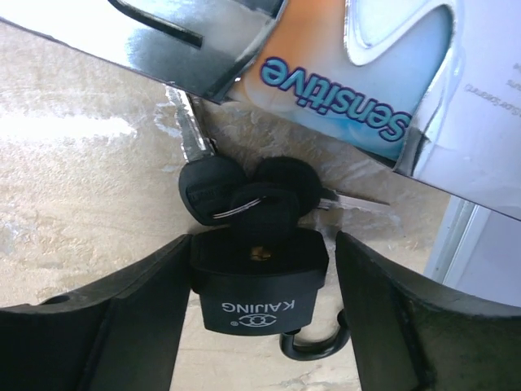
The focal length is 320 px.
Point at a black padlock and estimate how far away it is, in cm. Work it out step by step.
Position in the image: (257, 291)
Edges: (192, 281), (324, 281)
Size in the image = 324 - 192 = 132 px
Physical size ≈ 5.6 cm
Distance from the camera = focal length * physical size / size in the image = 320 * 5.6 / 132 = 13.6 cm
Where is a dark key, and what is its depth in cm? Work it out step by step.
Position in the image: (270, 221)
Edges: (238, 214), (298, 214)
Size in the image = 298 - 238 = 60 px
Physical size ≈ 2.3 cm
Distance from the camera = focal length * physical size / size in the image = 320 * 2.3 / 60 = 12.3 cm
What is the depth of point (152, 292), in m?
0.093
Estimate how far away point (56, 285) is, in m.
0.165
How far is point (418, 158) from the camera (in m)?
0.084
